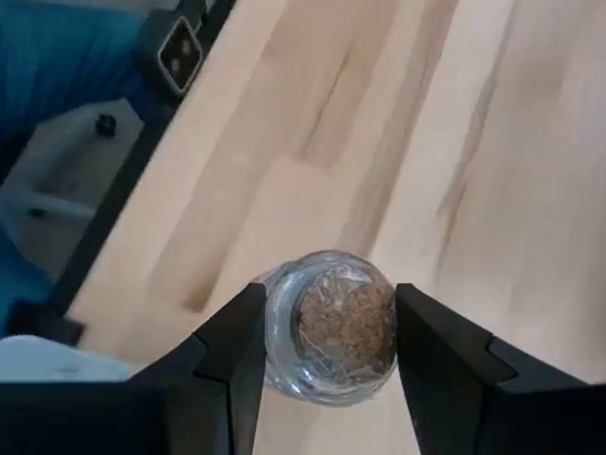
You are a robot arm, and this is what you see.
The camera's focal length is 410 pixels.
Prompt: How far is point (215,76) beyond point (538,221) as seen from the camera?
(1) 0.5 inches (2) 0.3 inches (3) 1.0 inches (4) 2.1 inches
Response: 4

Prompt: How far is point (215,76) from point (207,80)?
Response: 0.3 inches

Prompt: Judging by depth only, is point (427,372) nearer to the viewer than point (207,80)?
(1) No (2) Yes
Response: 2

